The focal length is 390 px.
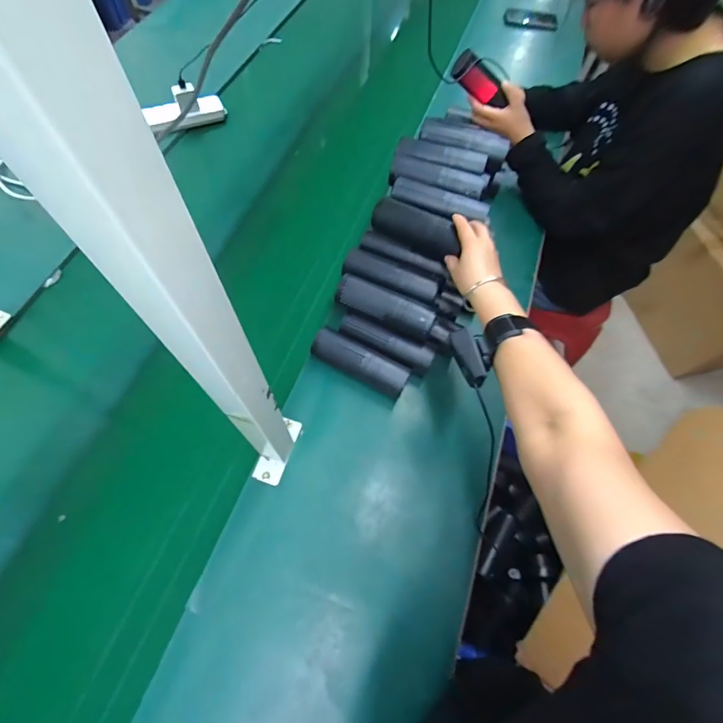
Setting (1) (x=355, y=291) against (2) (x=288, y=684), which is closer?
(2) (x=288, y=684)

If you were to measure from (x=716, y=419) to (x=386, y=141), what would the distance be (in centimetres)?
94.8

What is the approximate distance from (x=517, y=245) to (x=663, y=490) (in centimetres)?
77.0

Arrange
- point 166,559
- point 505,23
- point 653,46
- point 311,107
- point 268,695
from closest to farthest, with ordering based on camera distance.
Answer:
point 268,695
point 166,559
point 653,46
point 311,107
point 505,23

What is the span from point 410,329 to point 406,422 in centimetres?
15.2

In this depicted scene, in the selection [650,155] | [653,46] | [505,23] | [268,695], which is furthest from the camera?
[505,23]

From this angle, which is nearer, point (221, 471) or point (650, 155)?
point (221, 471)

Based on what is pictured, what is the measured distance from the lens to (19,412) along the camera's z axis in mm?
710

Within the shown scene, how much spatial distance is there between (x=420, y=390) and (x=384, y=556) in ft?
0.838

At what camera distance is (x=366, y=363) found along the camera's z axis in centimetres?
61.6

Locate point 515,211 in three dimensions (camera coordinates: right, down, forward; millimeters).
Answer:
(334, -327, 851)

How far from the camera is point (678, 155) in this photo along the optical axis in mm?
743

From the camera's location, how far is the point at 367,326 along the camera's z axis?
25.18 inches

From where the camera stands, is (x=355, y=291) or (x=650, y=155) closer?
(x=355, y=291)

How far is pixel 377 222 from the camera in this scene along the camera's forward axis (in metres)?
0.649

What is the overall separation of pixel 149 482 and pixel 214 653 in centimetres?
24.7

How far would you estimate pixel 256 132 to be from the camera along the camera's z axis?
0.944m

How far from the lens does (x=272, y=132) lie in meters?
0.945

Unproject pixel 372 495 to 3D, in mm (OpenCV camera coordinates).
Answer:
(17, 203, 592)

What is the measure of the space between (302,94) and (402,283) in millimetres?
726

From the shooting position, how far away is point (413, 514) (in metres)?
0.589

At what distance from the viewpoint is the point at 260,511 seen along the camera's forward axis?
0.560 meters

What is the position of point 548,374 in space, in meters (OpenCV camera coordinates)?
(0.187, 0.013, 0.392)
